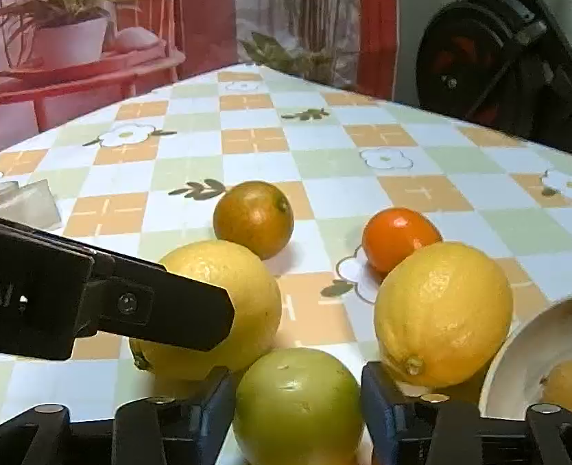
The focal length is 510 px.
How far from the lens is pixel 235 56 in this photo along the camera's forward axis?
1.030m

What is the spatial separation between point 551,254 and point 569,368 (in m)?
0.131

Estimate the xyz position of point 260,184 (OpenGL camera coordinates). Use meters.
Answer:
(-0.014, 0.026, -0.280)

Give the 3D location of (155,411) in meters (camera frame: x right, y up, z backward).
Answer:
(-0.025, -0.034, -0.091)

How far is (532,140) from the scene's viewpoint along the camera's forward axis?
1.173 meters

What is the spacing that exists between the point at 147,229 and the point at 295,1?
85.2cm

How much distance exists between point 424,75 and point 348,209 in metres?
1.246

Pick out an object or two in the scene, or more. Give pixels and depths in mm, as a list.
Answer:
- pale green fruit (296,415): 133 mm

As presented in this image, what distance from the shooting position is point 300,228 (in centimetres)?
31.9

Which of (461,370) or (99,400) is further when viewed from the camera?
(99,400)

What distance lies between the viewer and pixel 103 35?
89.8 cm

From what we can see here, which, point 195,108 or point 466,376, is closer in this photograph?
point 466,376

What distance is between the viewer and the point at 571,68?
3.186ft

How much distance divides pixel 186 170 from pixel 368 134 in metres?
0.166

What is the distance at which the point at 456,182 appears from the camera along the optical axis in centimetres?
36.9

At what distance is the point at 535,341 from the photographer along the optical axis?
7.84 inches

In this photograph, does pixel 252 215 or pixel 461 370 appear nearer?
pixel 461 370

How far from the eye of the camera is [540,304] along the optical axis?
0.249 meters
